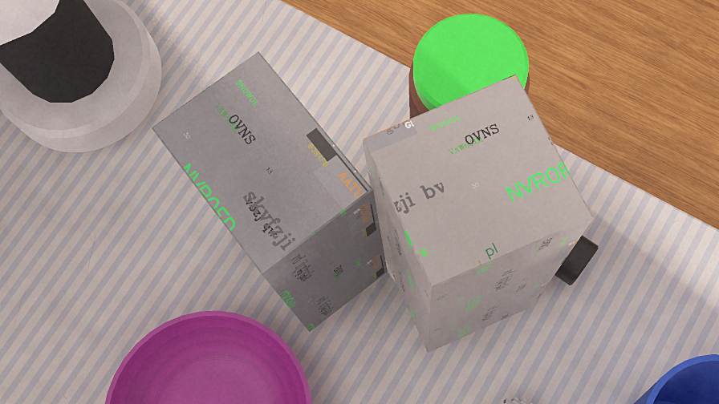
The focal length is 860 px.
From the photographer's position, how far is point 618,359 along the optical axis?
52.6 cm

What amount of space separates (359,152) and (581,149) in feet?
2.323

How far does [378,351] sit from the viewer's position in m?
0.537

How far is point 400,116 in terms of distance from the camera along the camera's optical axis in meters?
0.583

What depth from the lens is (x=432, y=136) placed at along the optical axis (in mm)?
361

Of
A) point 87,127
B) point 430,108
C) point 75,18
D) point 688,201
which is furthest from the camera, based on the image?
point 688,201

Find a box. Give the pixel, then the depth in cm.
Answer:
(280,188), 39.0 cm

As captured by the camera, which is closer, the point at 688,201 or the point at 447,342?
the point at 447,342

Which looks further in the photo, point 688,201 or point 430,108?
point 688,201

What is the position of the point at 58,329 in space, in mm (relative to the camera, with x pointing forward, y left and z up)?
(555, 195, -83)

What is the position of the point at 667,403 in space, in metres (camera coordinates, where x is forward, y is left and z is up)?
(0.512, -0.184, -0.121)

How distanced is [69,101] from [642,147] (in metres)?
0.872

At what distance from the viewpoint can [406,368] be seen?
1.748ft

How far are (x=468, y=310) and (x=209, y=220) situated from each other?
20.9 cm

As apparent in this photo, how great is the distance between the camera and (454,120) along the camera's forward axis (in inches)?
14.25

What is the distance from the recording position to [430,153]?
35.8 cm

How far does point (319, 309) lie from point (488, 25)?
0.193 meters

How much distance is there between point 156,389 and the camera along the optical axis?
1.746 feet
